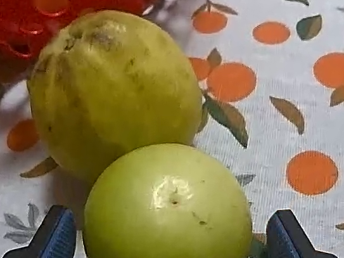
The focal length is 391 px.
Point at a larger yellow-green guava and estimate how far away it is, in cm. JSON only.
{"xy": [112, 88], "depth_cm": 11.7}
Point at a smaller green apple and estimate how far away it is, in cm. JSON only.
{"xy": [169, 227], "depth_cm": 9.1}
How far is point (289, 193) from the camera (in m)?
0.142
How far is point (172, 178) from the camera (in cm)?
9.9
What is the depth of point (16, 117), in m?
0.199
